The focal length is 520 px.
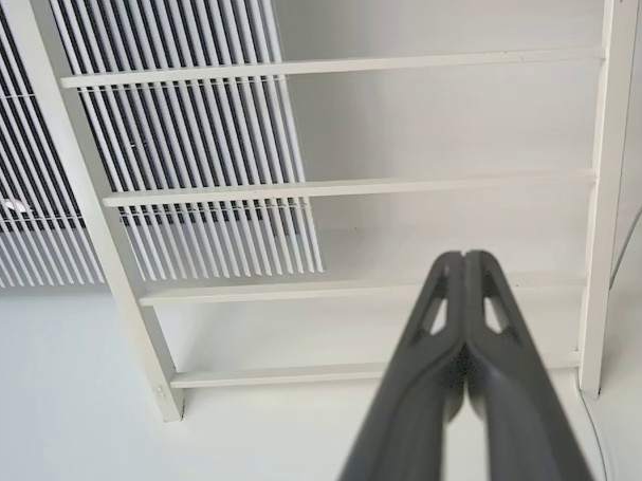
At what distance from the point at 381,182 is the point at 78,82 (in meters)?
0.479

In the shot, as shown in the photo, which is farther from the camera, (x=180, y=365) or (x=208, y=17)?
(x=180, y=365)

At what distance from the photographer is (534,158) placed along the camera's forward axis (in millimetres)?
1000

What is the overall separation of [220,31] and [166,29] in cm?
8.0

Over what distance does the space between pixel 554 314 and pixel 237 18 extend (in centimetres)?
79.3

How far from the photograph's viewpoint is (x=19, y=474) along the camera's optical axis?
3.924ft

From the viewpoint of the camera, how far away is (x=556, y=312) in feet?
3.268

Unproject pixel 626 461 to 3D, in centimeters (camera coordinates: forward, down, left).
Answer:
(89.6, 43.2, -58.0)

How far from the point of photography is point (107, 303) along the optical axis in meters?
1.266

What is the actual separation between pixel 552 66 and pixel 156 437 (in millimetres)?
1075

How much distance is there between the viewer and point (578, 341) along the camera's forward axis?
94.7 cm

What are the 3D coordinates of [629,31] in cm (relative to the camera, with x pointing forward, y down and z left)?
(64.1, -29.7, -42.8)

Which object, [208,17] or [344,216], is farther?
[344,216]

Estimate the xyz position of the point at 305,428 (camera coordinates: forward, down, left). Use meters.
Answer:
(1.075, 0.375, 0.025)

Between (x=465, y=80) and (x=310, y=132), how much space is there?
330 mm

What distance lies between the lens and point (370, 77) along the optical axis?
100.0 centimetres

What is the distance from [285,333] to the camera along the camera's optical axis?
44.66 inches

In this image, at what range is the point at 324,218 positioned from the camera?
3.796 feet

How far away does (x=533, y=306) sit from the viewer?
100.9cm

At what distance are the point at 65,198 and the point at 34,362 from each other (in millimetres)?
367
